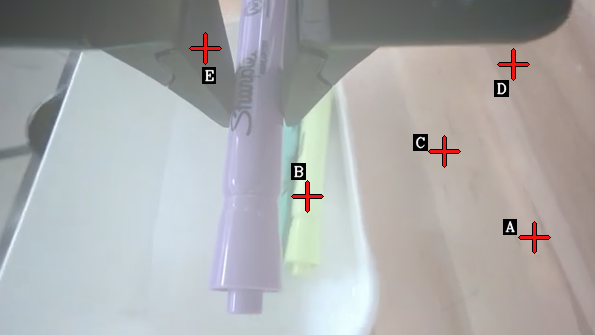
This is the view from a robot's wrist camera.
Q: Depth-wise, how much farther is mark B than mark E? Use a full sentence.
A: In this image, mark B is behind mark E by roughly 3.3 inches.
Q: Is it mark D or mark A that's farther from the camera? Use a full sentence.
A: Between mark D and mark A, the object deeper in the scene is mark D.
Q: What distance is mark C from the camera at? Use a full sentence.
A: Mark C sits 7.3 inches from the camera.
